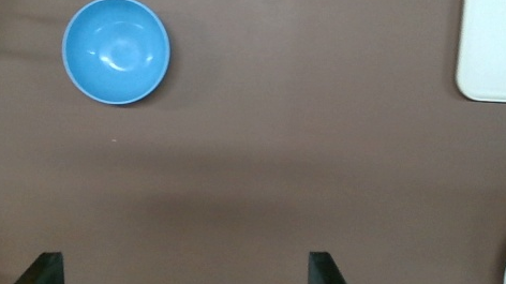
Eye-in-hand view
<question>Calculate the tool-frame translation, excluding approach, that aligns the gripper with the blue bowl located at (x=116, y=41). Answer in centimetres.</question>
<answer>12.1 cm left, 11.2 cm up.</answer>
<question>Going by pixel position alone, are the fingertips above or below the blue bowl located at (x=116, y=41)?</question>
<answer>Below.</answer>
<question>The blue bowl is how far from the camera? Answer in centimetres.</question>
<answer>55.6 cm.</answer>
